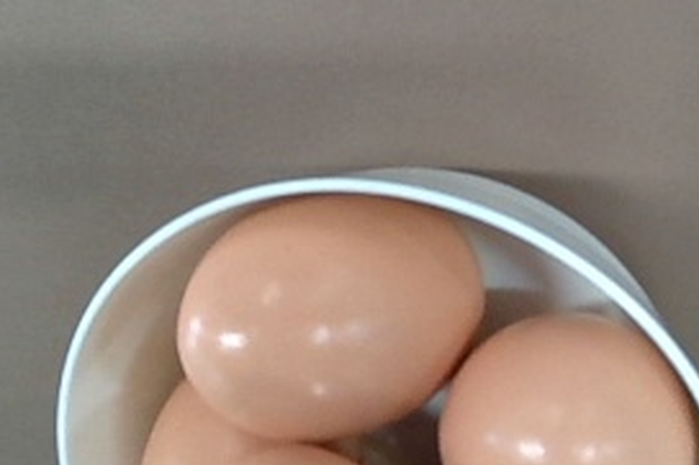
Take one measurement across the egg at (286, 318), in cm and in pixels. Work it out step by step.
Real size ≈ 5.1 cm
Edges: (178, 318), (479, 318)
Size in pixels = 479 − 178 = 301 px
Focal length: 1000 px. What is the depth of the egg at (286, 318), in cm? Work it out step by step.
Depth = focal length × real size ÷ size in pixels = 1000 × 5.1 ÷ 301 = 16.9 cm
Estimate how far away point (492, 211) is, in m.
0.159
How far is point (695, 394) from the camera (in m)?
0.152
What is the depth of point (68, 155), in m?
0.215
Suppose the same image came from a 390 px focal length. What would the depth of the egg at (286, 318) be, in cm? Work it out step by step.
Depth = focal length × real size ÷ size in pixels = 390 × 5.1 ÷ 301 = 6.6 cm
